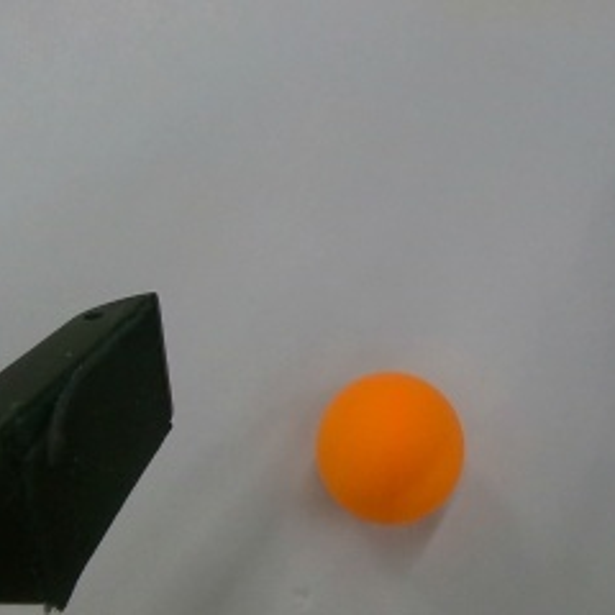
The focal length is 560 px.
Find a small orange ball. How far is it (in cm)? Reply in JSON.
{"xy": [388, 447], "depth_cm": 13.7}
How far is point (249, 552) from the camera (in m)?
0.152
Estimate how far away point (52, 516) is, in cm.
6.4
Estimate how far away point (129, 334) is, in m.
0.079
